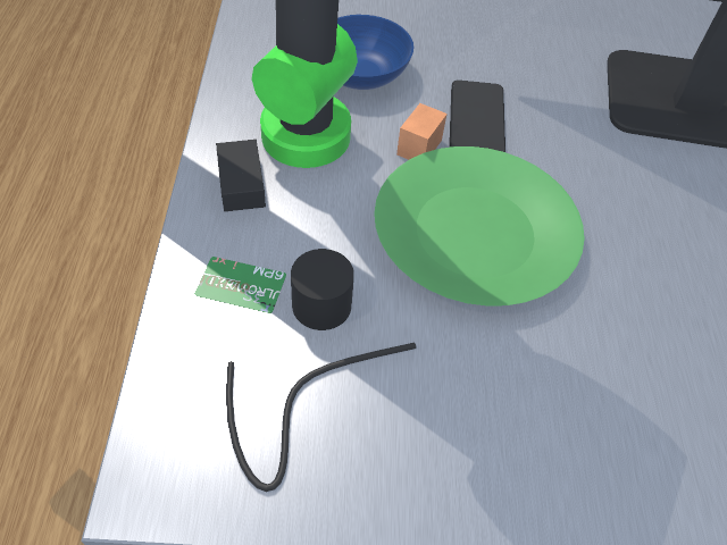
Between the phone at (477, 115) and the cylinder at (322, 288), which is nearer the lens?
cylinder
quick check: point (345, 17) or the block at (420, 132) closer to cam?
block at (420, 132)
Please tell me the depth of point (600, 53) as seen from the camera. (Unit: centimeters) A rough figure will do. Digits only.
101
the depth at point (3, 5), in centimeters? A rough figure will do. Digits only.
250
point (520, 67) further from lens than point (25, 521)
no
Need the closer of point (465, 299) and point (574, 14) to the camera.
point (465, 299)
